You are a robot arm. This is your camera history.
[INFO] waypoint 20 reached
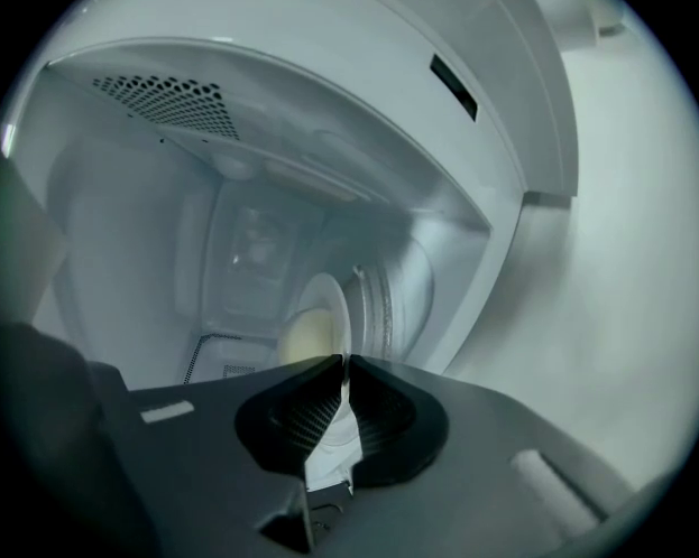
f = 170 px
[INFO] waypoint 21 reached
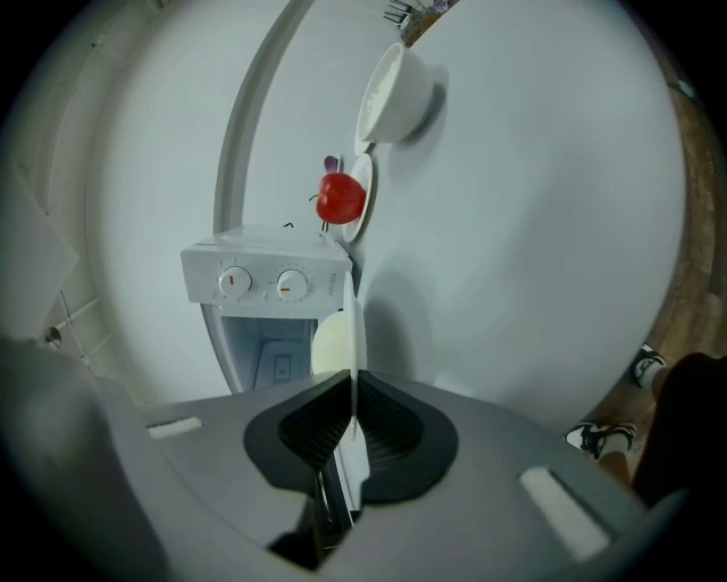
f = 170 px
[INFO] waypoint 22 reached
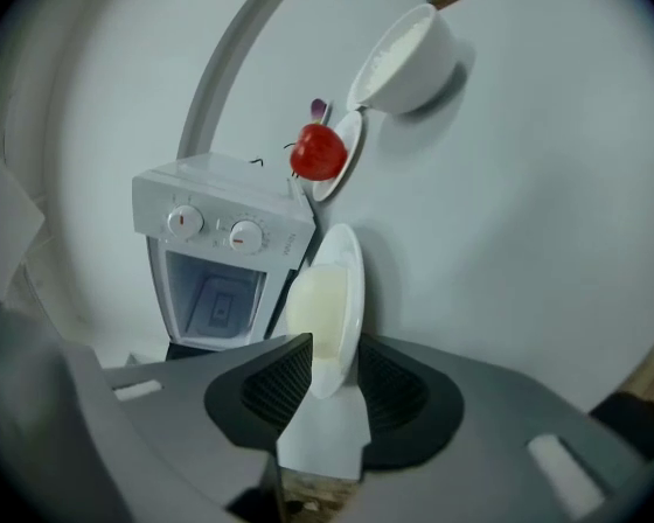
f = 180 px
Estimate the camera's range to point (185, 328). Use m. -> 0.371 meters
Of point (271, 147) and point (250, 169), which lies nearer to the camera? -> point (250, 169)
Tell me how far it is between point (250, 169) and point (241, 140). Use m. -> 1.002 meters
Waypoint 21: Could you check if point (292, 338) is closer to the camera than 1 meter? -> yes
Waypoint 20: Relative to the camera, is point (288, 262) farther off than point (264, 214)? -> yes
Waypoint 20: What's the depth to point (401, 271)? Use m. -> 0.116 meters
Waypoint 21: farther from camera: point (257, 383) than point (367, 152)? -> yes
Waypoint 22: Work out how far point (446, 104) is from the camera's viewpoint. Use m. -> 0.081 meters
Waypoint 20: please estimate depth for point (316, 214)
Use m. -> 0.292 meters
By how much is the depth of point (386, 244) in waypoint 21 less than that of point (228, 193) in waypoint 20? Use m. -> 0.048 meters
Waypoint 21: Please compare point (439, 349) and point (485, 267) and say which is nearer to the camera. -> point (485, 267)
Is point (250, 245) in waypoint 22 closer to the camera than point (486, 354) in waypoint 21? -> no
